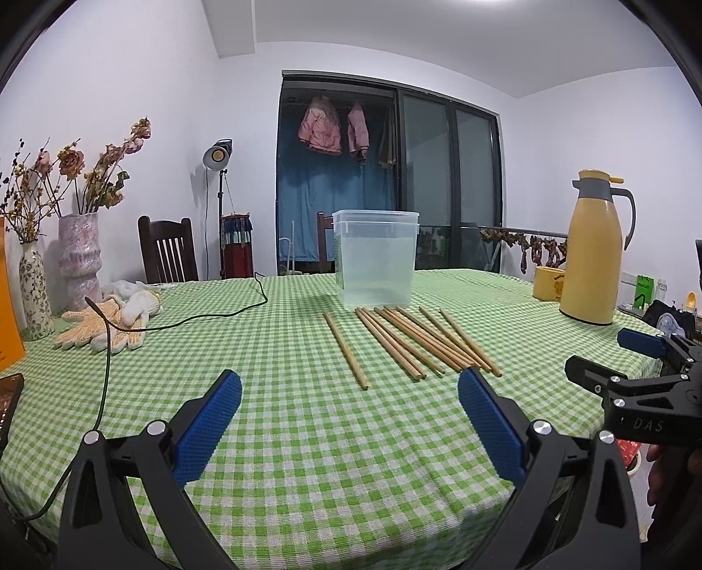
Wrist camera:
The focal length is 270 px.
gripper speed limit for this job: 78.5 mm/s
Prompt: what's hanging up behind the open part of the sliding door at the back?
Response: there are some pink clothes hanging there.

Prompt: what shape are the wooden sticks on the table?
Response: they're long, thin and straight, like rods.

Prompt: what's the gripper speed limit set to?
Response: 78.5 mm/s

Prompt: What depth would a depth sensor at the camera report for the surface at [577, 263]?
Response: The depth of the surface at [577, 263] is 0.4m.

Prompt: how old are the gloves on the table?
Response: i can't tell how old the gloves are from a photo.

